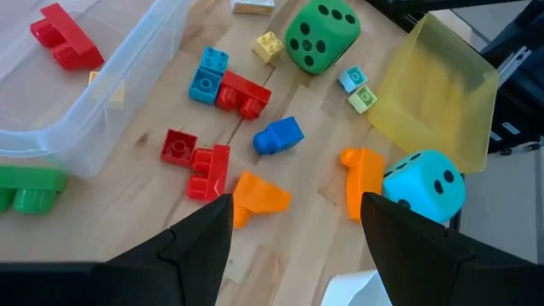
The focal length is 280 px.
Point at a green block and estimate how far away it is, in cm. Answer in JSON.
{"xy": [25, 187], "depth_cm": 23.0}
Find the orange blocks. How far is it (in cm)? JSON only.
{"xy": [258, 197], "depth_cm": 30.1}
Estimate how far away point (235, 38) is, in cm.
40.0
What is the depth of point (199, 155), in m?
0.302
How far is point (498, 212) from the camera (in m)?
1.877
